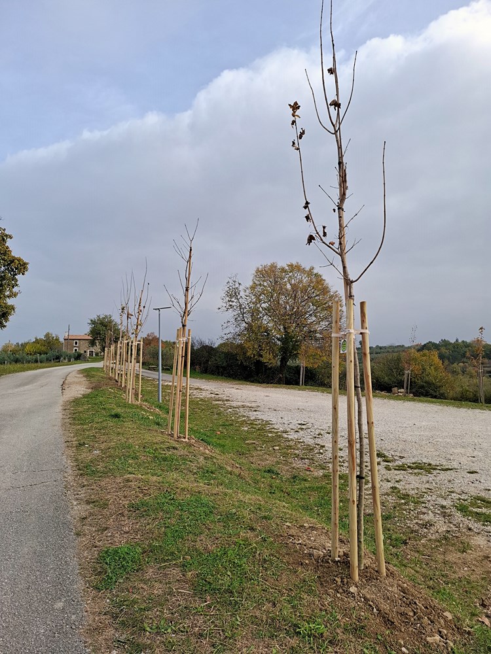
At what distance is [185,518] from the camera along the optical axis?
3850 millimetres

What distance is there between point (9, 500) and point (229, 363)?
30545 millimetres

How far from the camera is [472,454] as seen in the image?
26.3ft

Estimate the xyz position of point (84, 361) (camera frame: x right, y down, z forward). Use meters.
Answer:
(-19.32, 4.12, 51.00)

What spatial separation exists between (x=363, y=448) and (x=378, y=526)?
1.79 feet

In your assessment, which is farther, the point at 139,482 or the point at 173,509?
the point at 139,482

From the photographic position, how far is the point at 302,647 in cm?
235

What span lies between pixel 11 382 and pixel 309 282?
18136mm

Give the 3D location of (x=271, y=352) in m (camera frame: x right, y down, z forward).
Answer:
(1.77, 1.77, 29.22)

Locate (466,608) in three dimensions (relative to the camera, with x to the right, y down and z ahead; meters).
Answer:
(1.57, 2.01, 3.03)

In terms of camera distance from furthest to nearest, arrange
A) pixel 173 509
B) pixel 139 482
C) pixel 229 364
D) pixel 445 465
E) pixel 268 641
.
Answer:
1. pixel 229 364
2. pixel 445 465
3. pixel 139 482
4. pixel 173 509
5. pixel 268 641

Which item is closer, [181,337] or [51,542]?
[51,542]

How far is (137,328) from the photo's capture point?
12984 mm

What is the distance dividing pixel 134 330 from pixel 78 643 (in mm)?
11250

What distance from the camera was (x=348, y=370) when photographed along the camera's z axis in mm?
2930

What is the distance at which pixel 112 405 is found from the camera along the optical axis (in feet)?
34.4

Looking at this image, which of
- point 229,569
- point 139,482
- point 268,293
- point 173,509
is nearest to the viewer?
point 229,569

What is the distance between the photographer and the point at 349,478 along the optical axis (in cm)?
304

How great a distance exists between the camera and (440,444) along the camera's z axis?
8.92 m

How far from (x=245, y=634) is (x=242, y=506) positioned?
1.82 meters

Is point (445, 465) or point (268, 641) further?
point (445, 465)

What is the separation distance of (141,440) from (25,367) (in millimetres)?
30686

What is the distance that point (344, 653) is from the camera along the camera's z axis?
91.8 inches
